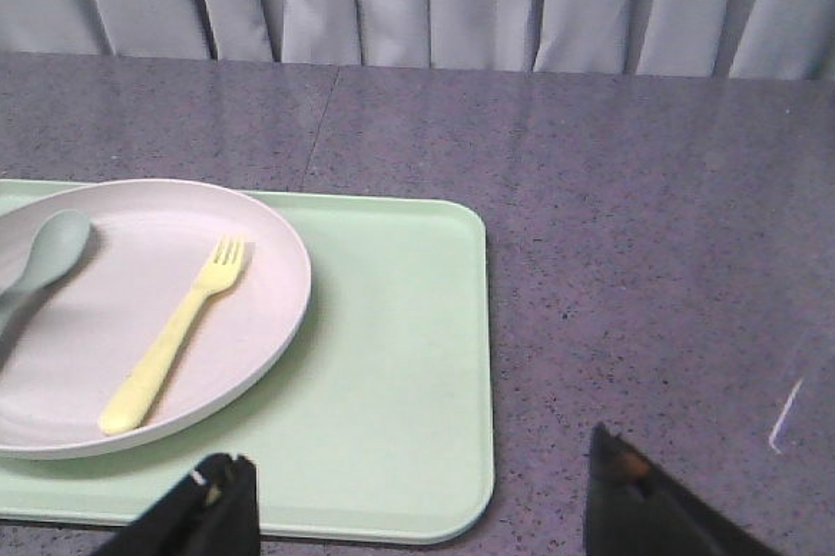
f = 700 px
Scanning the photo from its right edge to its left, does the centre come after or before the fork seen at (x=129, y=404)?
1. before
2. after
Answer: 1
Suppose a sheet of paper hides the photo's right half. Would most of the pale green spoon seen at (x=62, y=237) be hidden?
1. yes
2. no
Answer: 2
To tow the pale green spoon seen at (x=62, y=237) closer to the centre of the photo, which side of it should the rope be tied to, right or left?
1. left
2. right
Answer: 2
